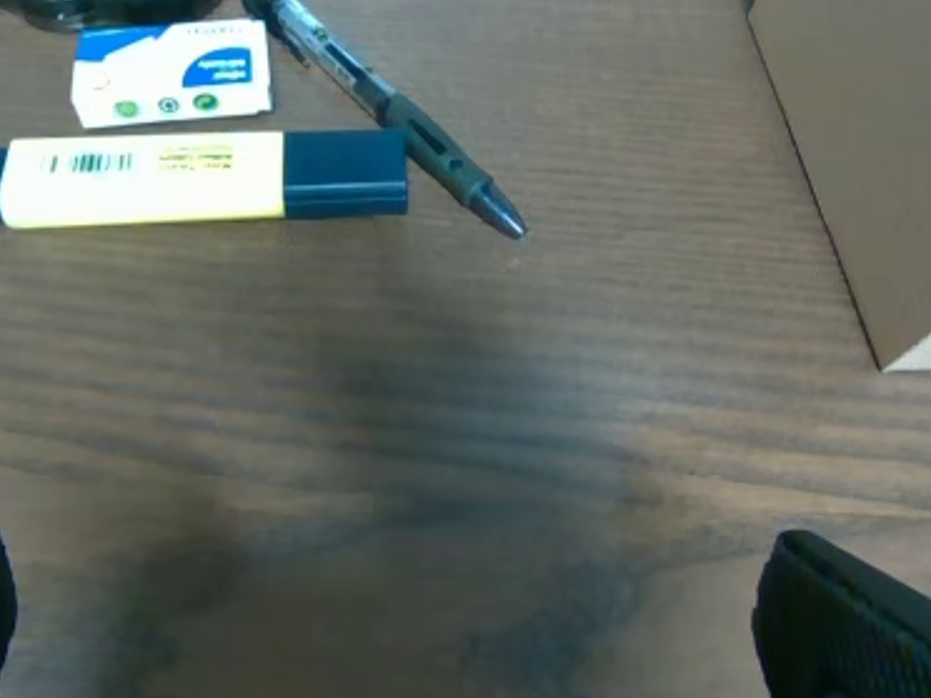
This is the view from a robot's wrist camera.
Query: Is it true that the white eraser is anywhere but the right half of the image?
Result: Yes.
Query: Ignoring the half of the frame that the white eraser is missing from, which half remains to look at, left or right?
Result: Left.
